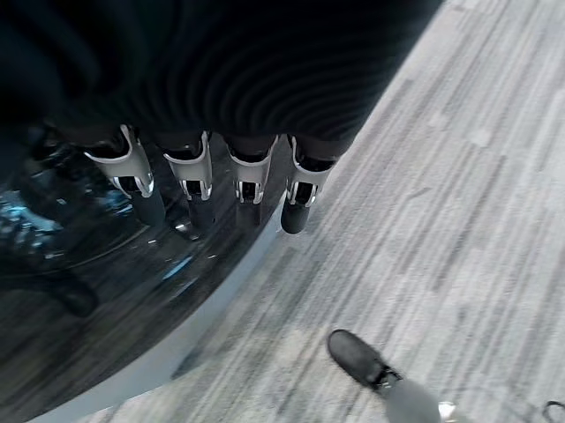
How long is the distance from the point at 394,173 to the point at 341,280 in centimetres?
26.6

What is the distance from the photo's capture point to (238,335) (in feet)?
1.912

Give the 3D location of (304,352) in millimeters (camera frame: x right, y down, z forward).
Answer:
(69, 254, 561)

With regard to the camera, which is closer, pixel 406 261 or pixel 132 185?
pixel 132 185

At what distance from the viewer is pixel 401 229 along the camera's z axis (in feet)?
1.931

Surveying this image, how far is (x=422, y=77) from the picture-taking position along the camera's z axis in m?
0.674

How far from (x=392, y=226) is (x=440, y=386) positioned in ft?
1.022

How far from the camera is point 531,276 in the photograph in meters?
0.538

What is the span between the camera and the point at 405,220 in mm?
591

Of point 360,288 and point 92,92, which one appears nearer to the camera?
point 92,92

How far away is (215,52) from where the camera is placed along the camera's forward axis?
0.048 meters

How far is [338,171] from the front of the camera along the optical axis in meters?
0.636

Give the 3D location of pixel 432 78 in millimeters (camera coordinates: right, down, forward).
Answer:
(389, -353, 670)

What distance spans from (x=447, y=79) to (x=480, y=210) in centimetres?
32.7

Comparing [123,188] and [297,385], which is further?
[297,385]

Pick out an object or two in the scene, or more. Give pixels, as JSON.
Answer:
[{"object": "glass", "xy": [88, 291]}]

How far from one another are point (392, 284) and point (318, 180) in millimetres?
520

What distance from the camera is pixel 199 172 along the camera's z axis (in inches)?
4.93
